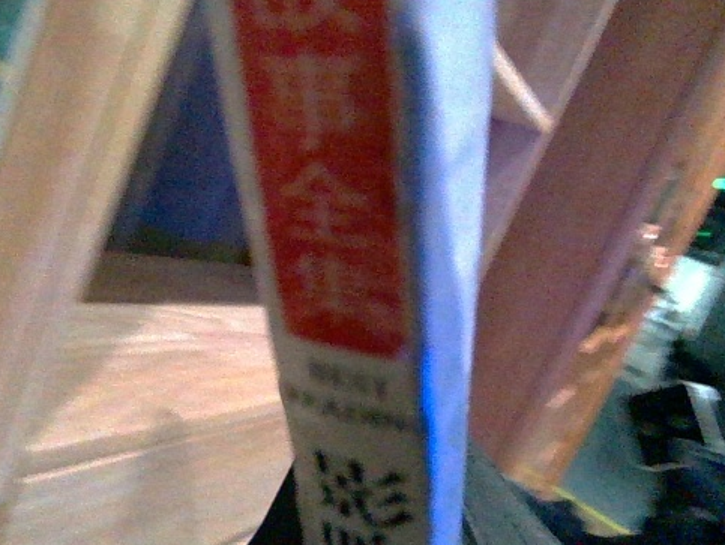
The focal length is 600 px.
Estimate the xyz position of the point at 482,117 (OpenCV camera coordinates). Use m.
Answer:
(0.010, -0.013, 0.052)

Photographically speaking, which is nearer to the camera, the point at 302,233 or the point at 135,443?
the point at 302,233

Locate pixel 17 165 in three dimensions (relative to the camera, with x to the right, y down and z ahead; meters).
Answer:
(-0.141, -0.044, 0.236)

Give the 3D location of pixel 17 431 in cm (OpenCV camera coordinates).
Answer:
(-15.8, 7.3, 26.3)

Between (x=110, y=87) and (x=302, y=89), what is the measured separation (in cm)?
21.2

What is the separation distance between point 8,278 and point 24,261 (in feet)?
0.04

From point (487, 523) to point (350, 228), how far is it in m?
0.04

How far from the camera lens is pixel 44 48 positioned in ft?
0.74

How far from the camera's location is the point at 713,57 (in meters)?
0.69

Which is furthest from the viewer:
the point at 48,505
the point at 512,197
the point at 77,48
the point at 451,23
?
the point at 512,197

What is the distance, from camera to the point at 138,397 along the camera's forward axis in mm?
373

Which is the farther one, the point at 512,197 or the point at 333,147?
the point at 512,197

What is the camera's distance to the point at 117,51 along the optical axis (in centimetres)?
22.5

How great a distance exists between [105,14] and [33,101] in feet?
0.15

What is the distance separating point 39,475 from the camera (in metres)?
0.29

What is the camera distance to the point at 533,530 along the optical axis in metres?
0.07

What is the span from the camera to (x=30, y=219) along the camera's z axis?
23.3cm

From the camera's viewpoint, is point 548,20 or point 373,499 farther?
point 548,20

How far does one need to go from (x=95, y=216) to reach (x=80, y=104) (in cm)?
4.5

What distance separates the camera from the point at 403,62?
0.141 ft

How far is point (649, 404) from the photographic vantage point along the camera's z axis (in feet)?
1.09

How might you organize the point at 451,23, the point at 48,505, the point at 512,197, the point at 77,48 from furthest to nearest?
the point at 512,197, the point at 48,505, the point at 77,48, the point at 451,23

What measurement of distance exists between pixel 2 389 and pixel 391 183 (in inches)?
10.36
